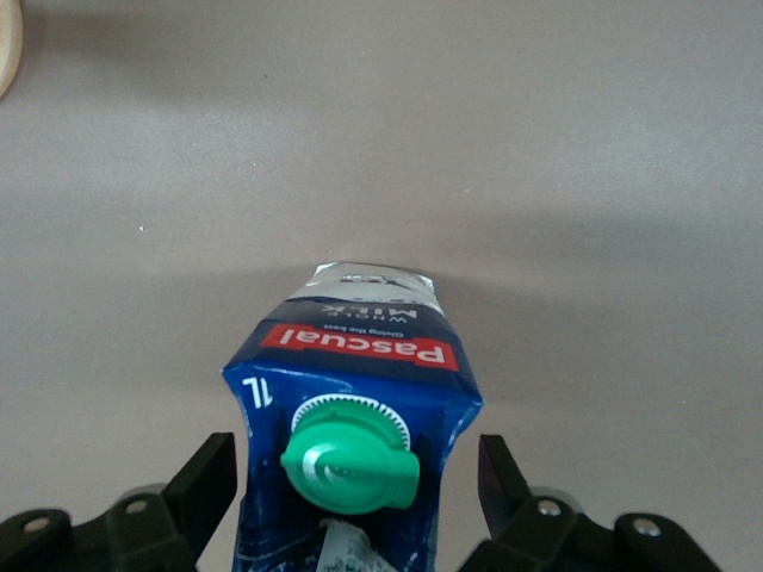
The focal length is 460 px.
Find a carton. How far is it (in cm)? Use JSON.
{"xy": [354, 393], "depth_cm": 11.2}
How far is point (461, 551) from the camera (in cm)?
34.6
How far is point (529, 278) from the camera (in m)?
0.301
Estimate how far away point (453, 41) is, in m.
0.270
